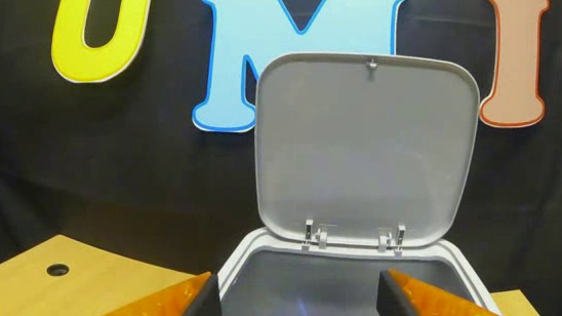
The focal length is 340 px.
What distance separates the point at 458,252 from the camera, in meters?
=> 0.270 meters.
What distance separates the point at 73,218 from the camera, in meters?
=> 0.640 meters.
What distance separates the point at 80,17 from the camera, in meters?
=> 0.512 meters.
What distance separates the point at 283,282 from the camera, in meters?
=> 0.318 meters.
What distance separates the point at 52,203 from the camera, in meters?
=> 0.638 meters.
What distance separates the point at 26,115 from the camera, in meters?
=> 0.584 meters.
